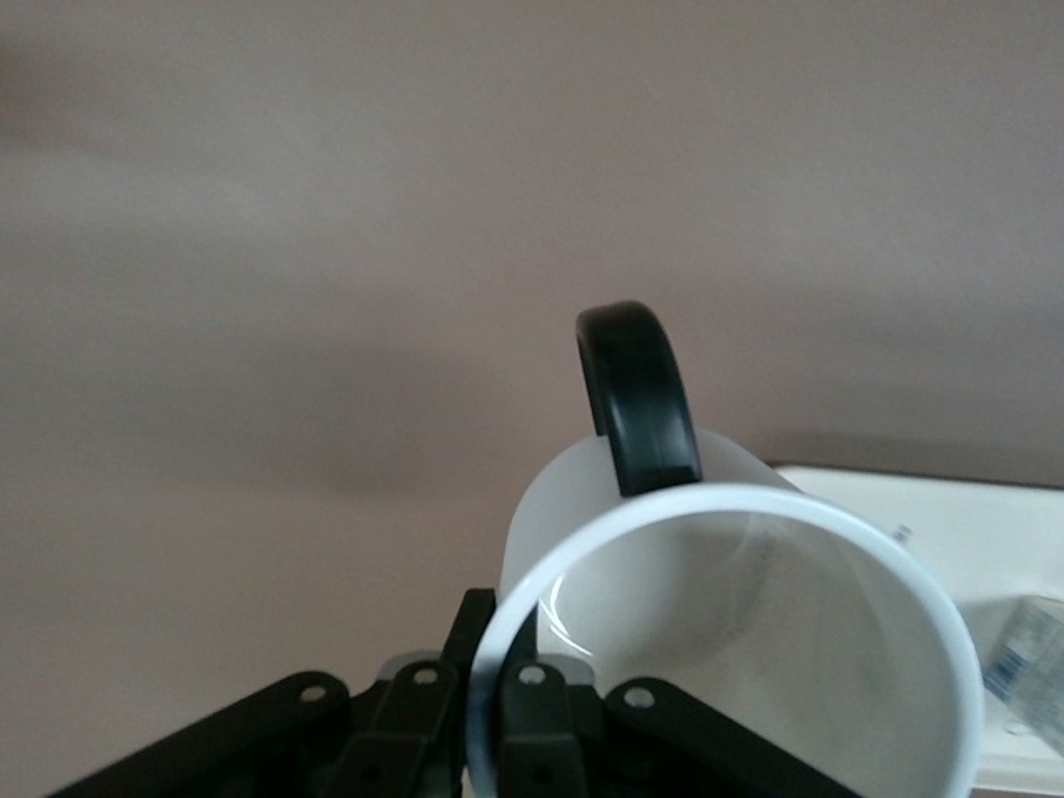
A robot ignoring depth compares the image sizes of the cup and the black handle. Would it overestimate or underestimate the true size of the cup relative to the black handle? Underestimate.
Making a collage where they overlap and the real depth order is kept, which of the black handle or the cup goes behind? The cup.
